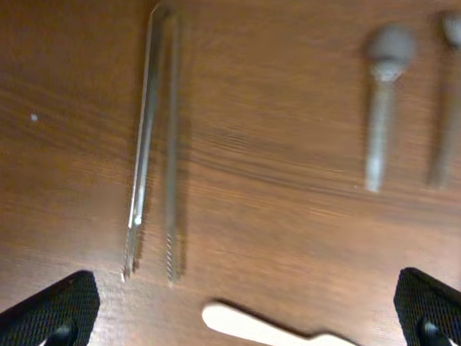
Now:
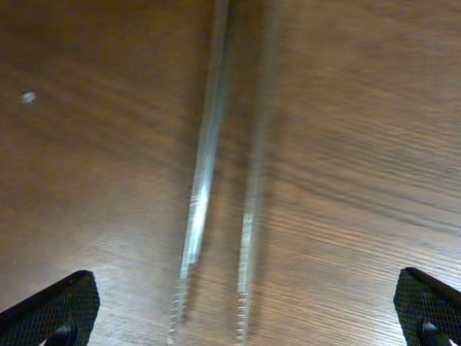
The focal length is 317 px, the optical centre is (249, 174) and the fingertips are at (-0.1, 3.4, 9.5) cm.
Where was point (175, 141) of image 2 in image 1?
[125, 140]
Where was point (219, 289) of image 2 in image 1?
[157, 241]
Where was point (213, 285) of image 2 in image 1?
[153, 238]
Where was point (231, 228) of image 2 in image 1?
[162, 197]
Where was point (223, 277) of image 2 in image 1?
[159, 232]
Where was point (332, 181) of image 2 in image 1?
[222, 160]
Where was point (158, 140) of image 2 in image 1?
[114, 140]
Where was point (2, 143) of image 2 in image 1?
[14, 149]
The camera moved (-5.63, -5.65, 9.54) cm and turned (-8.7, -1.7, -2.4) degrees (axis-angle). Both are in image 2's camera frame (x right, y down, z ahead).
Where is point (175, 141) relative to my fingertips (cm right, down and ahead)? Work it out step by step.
Match in image 1: (125, 140)
Lens distortion: small
With the camera's turn undone = (125, 140) rotated by (8.7, 1.7, 2.4) degrees = (135, 86)
Parallax in y = 86 - 141 = -55 px
Pixels from centre = 86 - 174 = -88 px
Depth = (focal length * move down - pixels from centre * move ahead) / parallax = (317 * (-5.65) - (-88) * 9.54) / (-55) = (-1791.05 - (-839.52)) / (-55) = -951.53 / (-55) = 17.3 cm
Right of the camera = (x - centre x) * depth / focal length = (175 - 249) * 17.3 / 317 = -4.0 cm
Down from the camera = (y - centre y) * depth / focal length = (141 - 174) * 17.3 / 317 = -1.8 cm
Offset = (right, down, depth) - fingertips = (-4.0, -1.8, 17.3) - (-0.1, 3.4, 9.5) = (-3.9, -5.2, 7.8) cm
Would the fingertips close on that exact spot? no
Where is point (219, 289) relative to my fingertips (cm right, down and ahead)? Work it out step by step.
Match in image 1: (157, 241)
Lens distortion: small
With the camera's turn undone = (157, 241) rotated by (8.7, 1.7, 2.4) degrees = (167, 188)
Parallax in y = 188 - 289 = -101 px
Pixels from centre = 188 - 174 = 14 px
Depth = (focal length * move down - pixels from centre * move ahead) / parallax = (317 * (-5.65) - 14 * 9.54) / (-101) = (-1791.05 - 133.56) / (-101) = -1924.61 / (-101) = 19.1 cm
Right of the camera = (x - centre x) * depth / focal length = (219 - 249) * 19.1 / 317 = -1.8 cm
Down from the camera = (y - centre y) * depth / focal length = (289 - 174) * 19.1 / 317 = 6.9 cm
Offset = (right, down, depth) - fingertips = (-1.8, 6.9, 19.1) - (-0.1, 3.4, 9.5) = (-1.7, 3.5, 9.6) cm
Would the fingertips close on that exact spot? no
